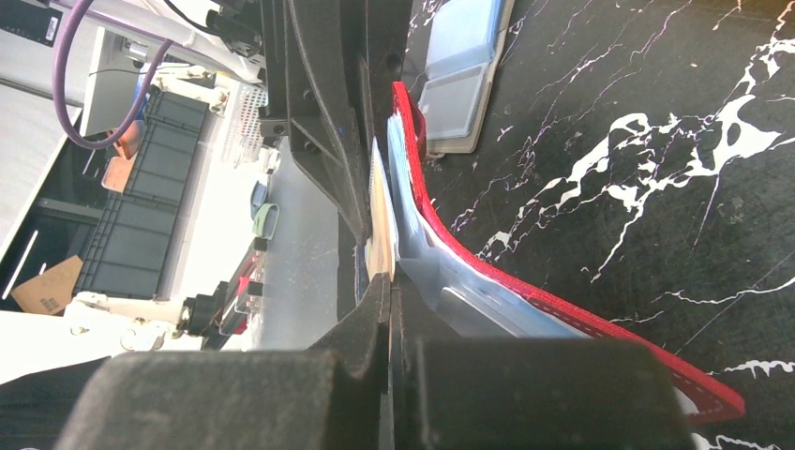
Give the horizontal offset in the image from the fingertips to the red cover near (x=719, y=402). Tell me briefly.
Answer: Just about 12.0 cm right.
